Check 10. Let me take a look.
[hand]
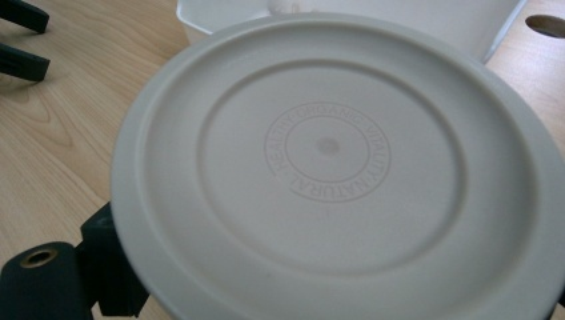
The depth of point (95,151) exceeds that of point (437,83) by 13 centimetres.
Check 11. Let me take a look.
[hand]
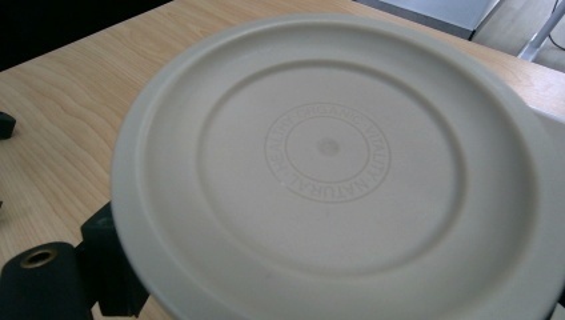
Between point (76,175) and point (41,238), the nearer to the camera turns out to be point (41,238).
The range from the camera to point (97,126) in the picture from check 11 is 27 centimetres.
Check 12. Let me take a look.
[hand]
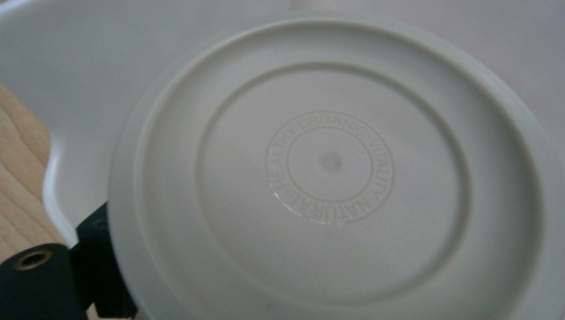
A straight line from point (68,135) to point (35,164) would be 9 centimetres long.
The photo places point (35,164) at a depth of 15 centimetres.
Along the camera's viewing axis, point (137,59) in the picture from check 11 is 34 centimetres out.
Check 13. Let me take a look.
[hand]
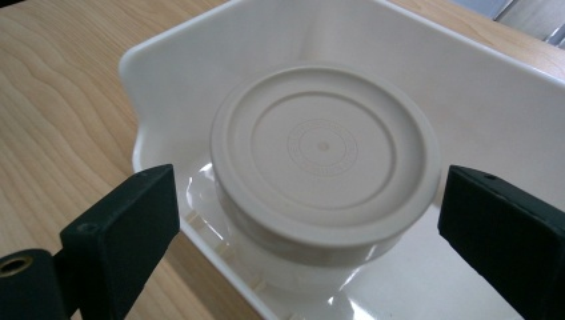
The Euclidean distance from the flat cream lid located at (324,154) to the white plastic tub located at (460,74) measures 9 centimetres.
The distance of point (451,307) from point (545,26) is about 175 centimetres.
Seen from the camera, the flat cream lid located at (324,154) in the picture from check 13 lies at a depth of 10 centimetres.
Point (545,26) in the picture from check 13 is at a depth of 131 centimetres.
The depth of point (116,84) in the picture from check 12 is 10 centimetres.
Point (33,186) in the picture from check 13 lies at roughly 18 centimetres from the camera.
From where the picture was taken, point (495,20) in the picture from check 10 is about 21 centimetres away.
